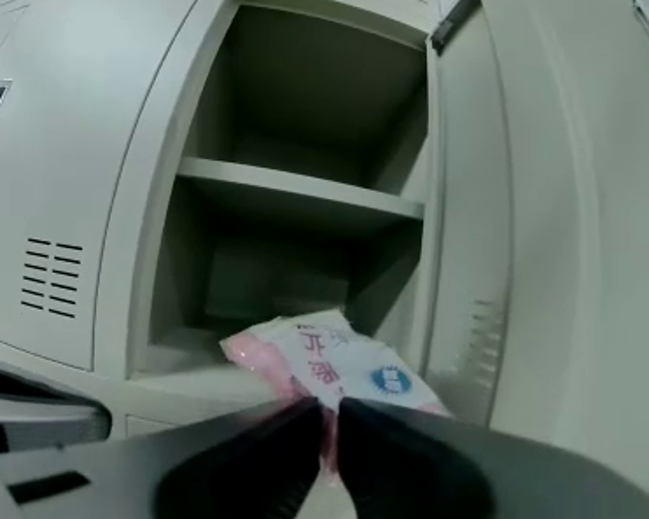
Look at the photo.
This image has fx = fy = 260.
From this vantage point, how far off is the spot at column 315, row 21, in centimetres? Looks like 27.0 centimetres.
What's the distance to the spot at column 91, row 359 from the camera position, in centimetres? Looks like 16.5 centimetres.
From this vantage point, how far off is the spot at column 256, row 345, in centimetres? Roughly 13.9 centimetres.
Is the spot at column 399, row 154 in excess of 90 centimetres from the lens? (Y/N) N
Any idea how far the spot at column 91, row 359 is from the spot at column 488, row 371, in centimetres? Somewhere around 29.6 centimetres.
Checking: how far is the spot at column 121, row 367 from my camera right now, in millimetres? That's 170 millimetres.
